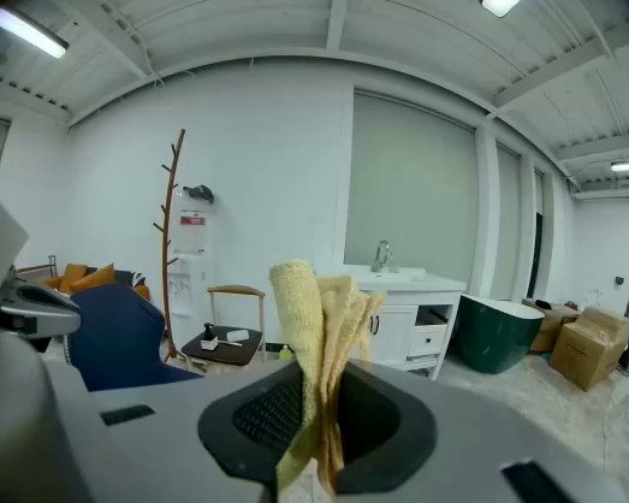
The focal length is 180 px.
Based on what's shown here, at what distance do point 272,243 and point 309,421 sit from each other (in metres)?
1.408

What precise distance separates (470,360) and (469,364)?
0.043 metres

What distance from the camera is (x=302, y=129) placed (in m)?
1.402

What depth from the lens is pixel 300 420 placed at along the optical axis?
7.7 centimetres

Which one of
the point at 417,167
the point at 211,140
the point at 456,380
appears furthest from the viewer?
the point at 417,167

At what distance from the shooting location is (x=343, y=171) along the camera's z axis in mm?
1434

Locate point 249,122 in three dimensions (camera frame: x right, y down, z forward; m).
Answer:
(-0.563, -1.117, 1.373)

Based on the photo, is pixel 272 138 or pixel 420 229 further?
pixel 420 229

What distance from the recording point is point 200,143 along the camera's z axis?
1.358 meters

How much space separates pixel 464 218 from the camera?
5.410ft

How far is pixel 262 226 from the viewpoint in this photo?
4.679ft

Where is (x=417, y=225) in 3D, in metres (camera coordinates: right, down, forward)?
(1.000, -0.267, 1.613)

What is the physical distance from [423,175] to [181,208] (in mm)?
2132

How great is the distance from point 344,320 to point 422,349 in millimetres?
1350

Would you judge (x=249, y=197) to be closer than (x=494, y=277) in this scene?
Yes

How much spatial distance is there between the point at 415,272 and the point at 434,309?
0.382 metres

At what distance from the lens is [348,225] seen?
1573 millimetres

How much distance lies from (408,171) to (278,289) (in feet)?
6.325

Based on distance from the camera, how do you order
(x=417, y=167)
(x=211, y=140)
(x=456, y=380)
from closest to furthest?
(x=456, y=380), (x=211, y=140), (x=417, y=167)

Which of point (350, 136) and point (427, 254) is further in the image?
point (427, 254)

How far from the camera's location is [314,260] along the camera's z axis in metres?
1.454

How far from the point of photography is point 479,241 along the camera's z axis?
1638mm

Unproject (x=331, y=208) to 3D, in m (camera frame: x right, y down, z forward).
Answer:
(0.133, -0.344, 1.443)
